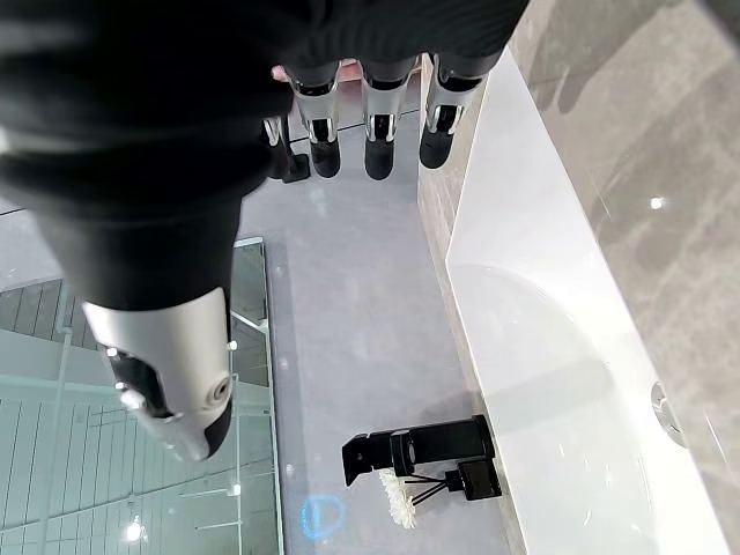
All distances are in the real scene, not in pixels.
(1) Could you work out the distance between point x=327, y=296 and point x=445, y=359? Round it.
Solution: Estimated: 24 centimeters.
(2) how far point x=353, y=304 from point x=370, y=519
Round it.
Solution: Estimated: 34 centimeters.
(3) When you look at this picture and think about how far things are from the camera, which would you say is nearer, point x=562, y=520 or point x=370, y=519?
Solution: Point x=562, y=520 is nearer.
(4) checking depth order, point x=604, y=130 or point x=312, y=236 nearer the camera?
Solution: Point x=604, y=130, I think.
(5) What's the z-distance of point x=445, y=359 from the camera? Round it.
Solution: Around 59 centimeters.
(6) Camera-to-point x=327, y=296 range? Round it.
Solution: 69 centimeters, roughly.
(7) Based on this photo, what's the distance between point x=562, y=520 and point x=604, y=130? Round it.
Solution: ~40 centimeters
